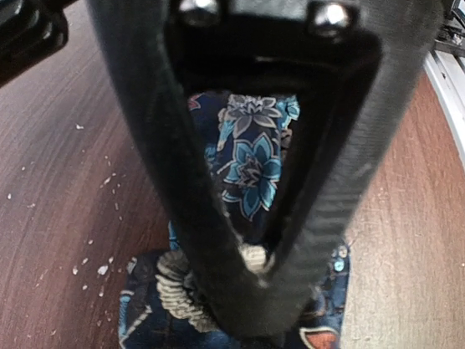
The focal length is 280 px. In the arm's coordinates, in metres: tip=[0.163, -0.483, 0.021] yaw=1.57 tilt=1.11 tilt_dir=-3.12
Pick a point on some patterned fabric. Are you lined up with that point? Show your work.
Patterned fabric: at (175, 325)
Going straight down, the gripper lands at: (247, 302)
Offset right in the image ≈ -0.015 m
Offset up in the image ≈ -0.013 m
Image right, in the arm's axes = (cos(yaw), sin(yaw)) = (cos(1.57), sin(1.57)) = (0.001, 1.000)
Image up, in the arm's axes = (-sin(yaw), cos(yaw)) = (-1.000, 0.001)
Move = offset right * image right + offset up * image up = -0.015 * (0.001, 1.000) + (-0.013) * (-1.000, 0.001) = (0.013, -0.015) m
New position = tip + move = (0.163, -0.483) + (0.013, -0.015) = (0.176, -0.498) m
Length of the move = sqrt(0.013^2 + (-0.015)^2) = 0.01985 m
Lined up (within 0.02 m)? 0.01985 < 0.02, so yes
